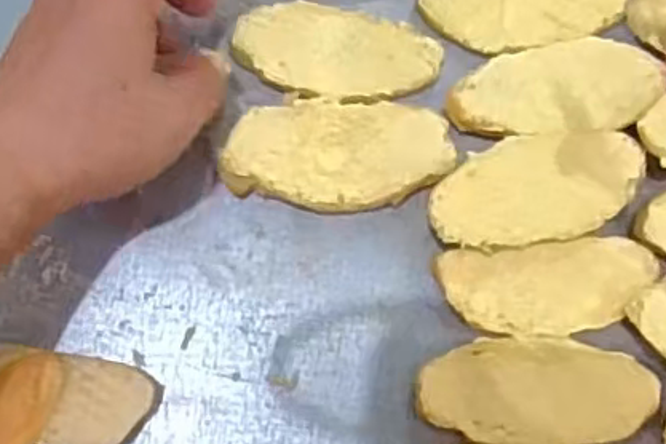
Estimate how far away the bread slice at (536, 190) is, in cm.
36.5
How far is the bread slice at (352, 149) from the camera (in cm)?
37.5
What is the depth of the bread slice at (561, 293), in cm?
36.8
